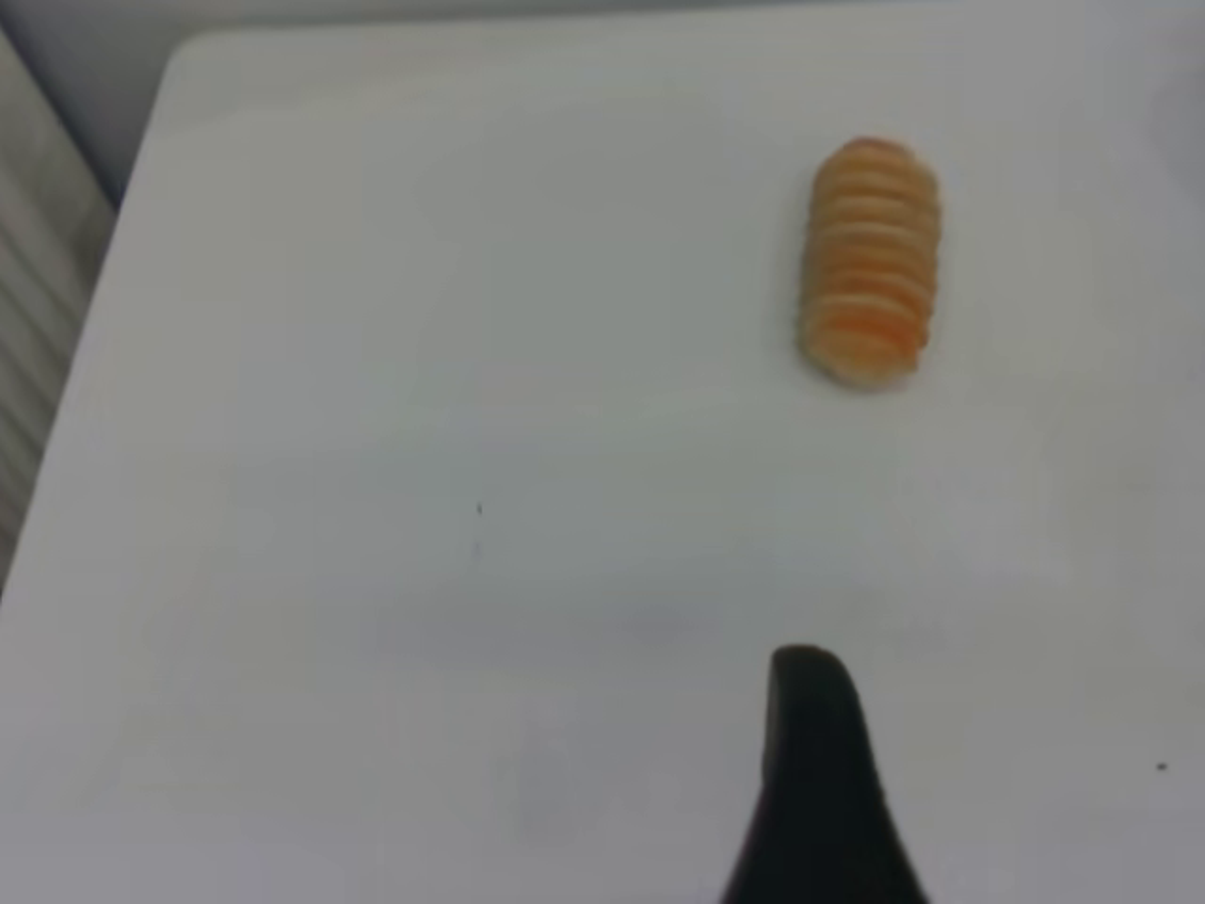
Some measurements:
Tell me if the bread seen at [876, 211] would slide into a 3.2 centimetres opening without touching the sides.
no
